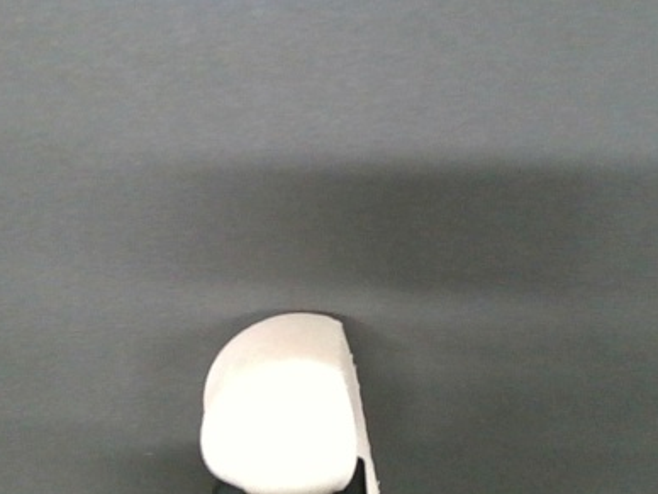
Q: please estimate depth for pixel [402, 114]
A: 6.0 in
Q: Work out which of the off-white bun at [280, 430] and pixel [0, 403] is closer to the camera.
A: the off-white bun at [280, 430]
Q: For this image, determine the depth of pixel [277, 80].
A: 5.9 in
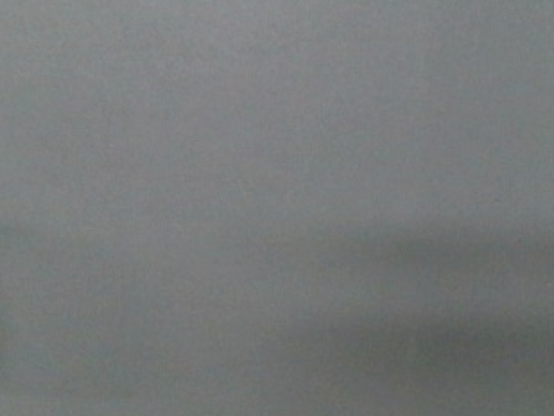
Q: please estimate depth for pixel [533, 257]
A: 21.9 in
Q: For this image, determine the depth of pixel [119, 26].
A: 21.3 in
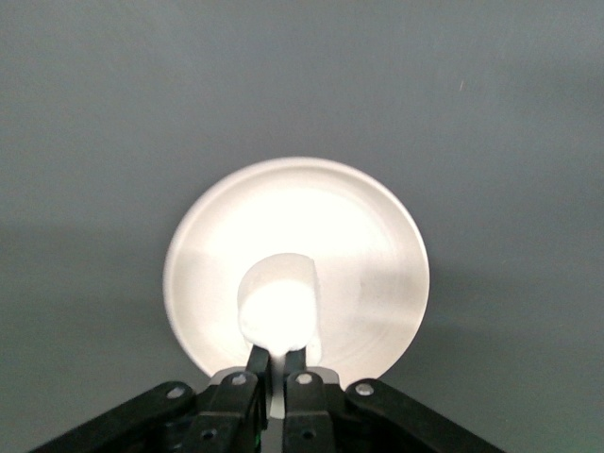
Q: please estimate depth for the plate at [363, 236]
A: 11.3 in
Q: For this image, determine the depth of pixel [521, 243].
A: 12.5 in
